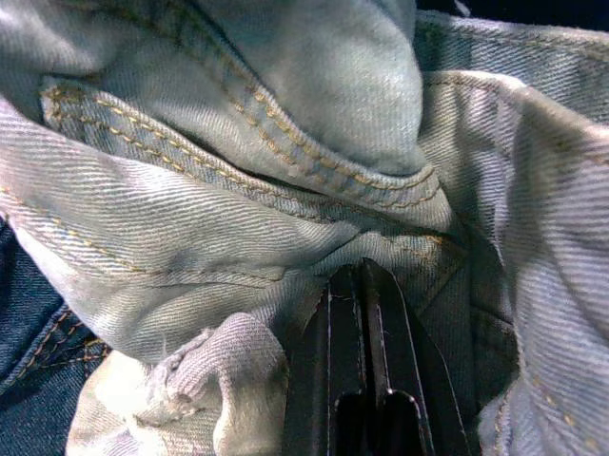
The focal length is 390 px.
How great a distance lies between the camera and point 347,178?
0.084 metres

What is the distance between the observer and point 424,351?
0.237 ft

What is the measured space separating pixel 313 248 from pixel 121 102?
0.051 m

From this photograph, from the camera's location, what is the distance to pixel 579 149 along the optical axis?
58 millimetres

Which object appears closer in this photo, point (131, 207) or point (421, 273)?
point (131, 207)

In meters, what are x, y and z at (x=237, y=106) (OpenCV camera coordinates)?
(-0.015, -0.026, 0.084)

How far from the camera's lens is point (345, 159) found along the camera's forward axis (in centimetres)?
8.3

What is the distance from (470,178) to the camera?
0.300 ft

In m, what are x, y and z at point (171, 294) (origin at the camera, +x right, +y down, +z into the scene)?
(-0.030, 0.015, 0.086)

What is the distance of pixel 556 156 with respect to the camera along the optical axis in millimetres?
62

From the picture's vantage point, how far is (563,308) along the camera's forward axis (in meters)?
0.063

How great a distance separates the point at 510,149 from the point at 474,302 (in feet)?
0.163

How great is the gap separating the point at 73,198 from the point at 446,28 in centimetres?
8.3

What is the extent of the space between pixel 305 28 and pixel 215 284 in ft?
0.188

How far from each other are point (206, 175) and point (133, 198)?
0.016m

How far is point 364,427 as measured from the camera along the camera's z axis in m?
0.065

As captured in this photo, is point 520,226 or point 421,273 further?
point 421,273

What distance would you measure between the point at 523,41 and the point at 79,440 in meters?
0.147

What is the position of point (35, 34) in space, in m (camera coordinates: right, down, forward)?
(-0.046, -0.032, 0.065)

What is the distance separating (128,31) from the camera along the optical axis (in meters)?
0.072
